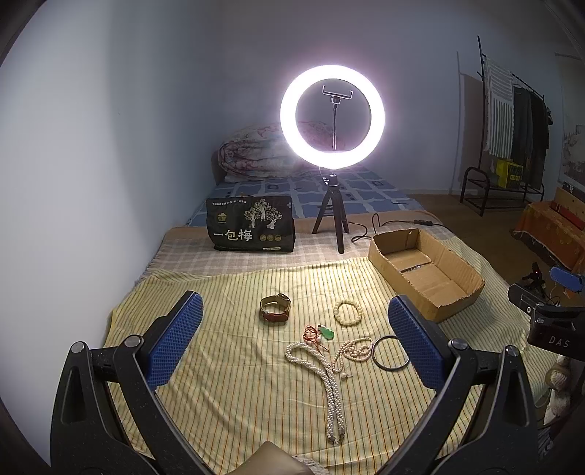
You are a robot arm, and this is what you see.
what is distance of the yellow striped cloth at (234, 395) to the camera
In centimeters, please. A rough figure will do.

26 cm from the camera.

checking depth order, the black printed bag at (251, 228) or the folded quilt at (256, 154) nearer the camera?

The black printed bag, it seems.

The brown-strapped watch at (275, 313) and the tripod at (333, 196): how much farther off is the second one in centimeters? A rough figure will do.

I'd say 19 cm.

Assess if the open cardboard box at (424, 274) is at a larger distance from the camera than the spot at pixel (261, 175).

no

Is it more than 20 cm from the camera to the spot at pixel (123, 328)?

yes

